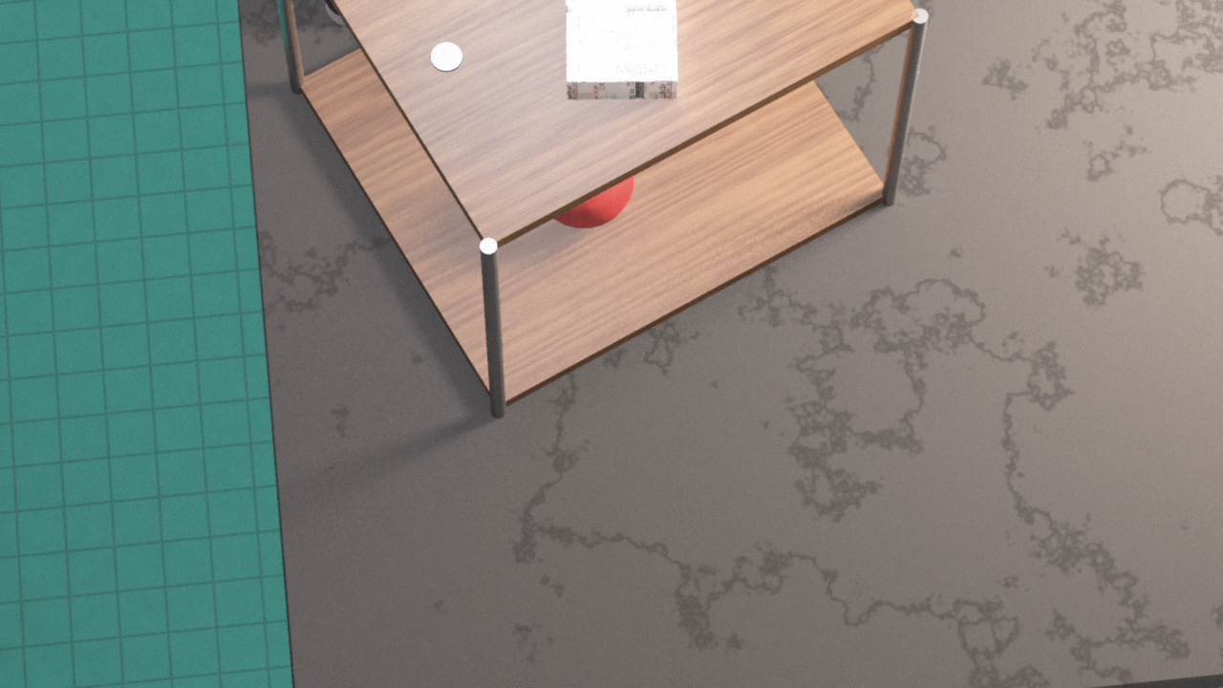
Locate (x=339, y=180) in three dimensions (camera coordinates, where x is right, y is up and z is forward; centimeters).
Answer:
(-21.0, 12.7, 298.2)

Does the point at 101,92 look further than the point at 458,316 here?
Yes

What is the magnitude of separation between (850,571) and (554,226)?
1.157 ft

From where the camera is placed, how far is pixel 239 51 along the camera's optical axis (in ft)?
13.165

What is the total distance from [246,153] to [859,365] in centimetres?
120.4

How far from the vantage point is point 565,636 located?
284.3cm

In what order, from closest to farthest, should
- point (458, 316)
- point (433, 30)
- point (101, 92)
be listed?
point (433, 30)
point (458, 316)
point (101, 92)

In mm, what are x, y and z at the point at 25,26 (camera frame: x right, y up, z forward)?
(-611, 331, 4022)

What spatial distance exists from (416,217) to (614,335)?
18.1cm

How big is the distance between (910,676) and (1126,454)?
24.2 centimetres

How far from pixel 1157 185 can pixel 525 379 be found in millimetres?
515

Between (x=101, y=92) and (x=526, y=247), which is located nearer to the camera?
(x=526, y=247)

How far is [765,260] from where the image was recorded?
2.946 meters

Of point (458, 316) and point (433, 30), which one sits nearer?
point (433, 30)

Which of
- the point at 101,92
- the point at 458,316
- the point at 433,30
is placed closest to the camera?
the point at 433,30

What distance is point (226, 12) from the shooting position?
403.0 cm

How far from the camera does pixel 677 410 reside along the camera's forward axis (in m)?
2.911

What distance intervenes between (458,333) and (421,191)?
4.80 inches

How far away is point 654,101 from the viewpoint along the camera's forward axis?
266.5cm

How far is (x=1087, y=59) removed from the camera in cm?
302.5

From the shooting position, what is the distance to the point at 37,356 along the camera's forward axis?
3882 mm

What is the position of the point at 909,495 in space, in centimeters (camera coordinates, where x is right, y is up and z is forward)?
(22.3, -11.3, 288.6)

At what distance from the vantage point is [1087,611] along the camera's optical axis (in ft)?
9.359
